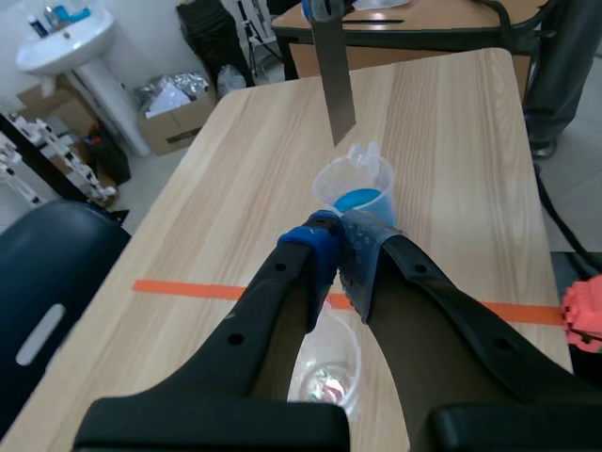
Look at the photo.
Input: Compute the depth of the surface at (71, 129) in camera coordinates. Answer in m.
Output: About 2.204m
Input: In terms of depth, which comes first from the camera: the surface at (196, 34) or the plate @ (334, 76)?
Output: The plate @ (334, 76)
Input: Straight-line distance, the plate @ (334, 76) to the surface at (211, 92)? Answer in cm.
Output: About 209.1cm
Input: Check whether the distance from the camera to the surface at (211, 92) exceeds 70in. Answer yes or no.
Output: Yes
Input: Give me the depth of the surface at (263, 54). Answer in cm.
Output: About 255.3cm
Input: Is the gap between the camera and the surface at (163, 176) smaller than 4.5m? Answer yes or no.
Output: Yes
